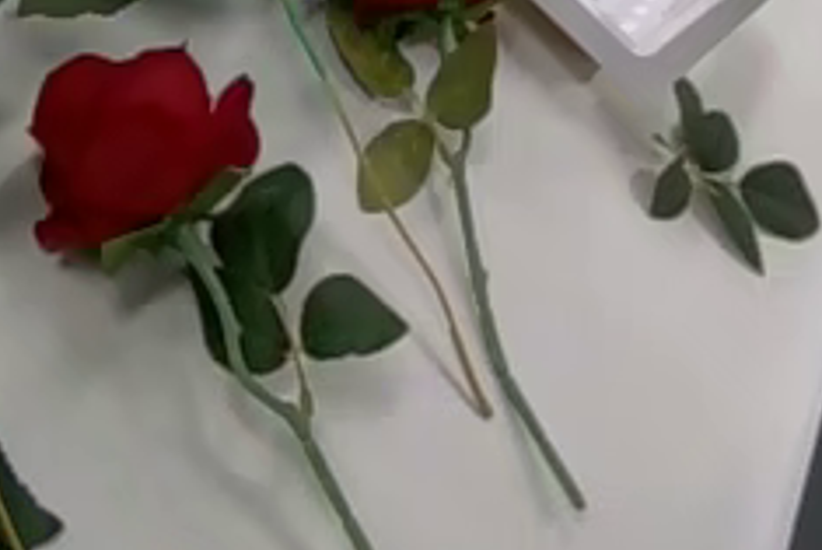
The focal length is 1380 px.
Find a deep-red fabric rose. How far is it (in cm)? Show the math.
Pixel: (110, 145)
Endpoints: (44, 153), (257, 145)
Apparent size = √((257 − 44)² + (153 − 145)²) = 213 px
True size ≈ 7.5 cm
Depth = focal length × true size ÷ apparent size = 1380 × 7.5 ÷ 213 = 48.6 cm
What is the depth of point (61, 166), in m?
0.482
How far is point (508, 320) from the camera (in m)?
0.609
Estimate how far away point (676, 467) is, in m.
0.612
